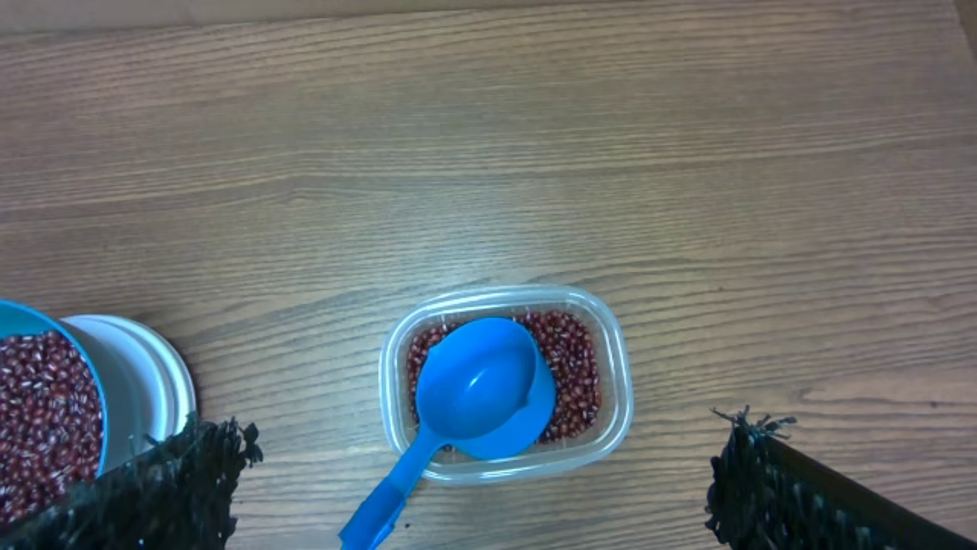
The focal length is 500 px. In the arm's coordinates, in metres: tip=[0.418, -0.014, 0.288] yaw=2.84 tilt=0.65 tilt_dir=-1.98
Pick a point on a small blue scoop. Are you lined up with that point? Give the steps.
Small blue scoop: pixel (486, 388)
Spot straight below the gripper: (459, 405)
Error right in the image ≈ 0.015 m
Error up in the image ≈ 0.010 m
Image right, in the arm's axes = (cos(yaw), sin(yaw)) = (cos(2.84), sin(2.84)) = (-0.955, 0.297)
Image up, in the arm's axes = (-sin(yaw), cos(yaw)) = (-0.297, -0.955)
Move = error right × image right + error up × image up = 0.015 × (-0.955, 0.297) + 0.010 × (-0.297, -0.955) = (-0.017, -0.005) m
Goal = tip + move = (0.418, -0.014) + (-0.017, -0.005) = (0.401, -0.019) m
Length of the move = √((-0.017)² + (-0.005)²) = 0.018 m
Lined up (within 0.02 m)? 0.018 < 0.02, so yes
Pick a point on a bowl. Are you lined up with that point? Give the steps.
Bowl: pixel (463, 306)
Spot straight below the gripper: (459, 405)
Error right in the image ≈ 0.003 m
Error up in the image ≈ 0.062 m
Image right, in the arm's axes = (cos(yaw), sin(yaw)) = (cos(2.84), sin(2.84)) = (-0.955, 0.297)
Image up, in the arm's axes = (-sin(yaw), cos(yaw)) = (-0.297, -0.955)
Move = error right × image right + error up × image up = 0.003 × (-0.955, 0.297) + 0.062 × (-0.297, -0.955) = (-0.021, -0.058) m
Goal = tip + move = (0.418, -0.014) + (-0.021, -0.058) = (0.397, -0.072) m
Length of the move = √((-0.021)² + (-0.058)²) = 0.062 m
Lined up (within 0.02 m)? 0.062 ≥ 0.02, so no
